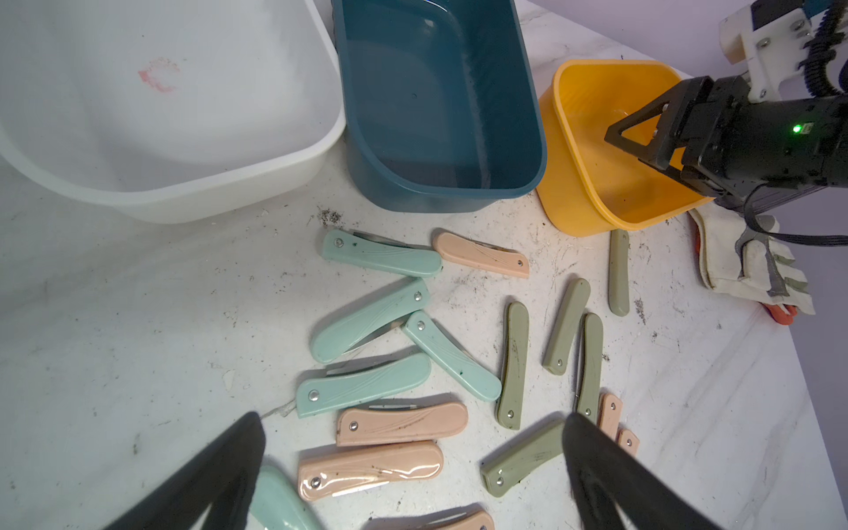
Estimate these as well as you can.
To line the gripper up with the dark teal plastic box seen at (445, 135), it needs to move 28 millimetres right.
In the gripper's own frame, the dark teal plastic box's up/down displacement from the approach line is 60 millimetres up.
Along the tool axis, the dark teal plastic box sits beyond the tool tip by 246 millimetres.
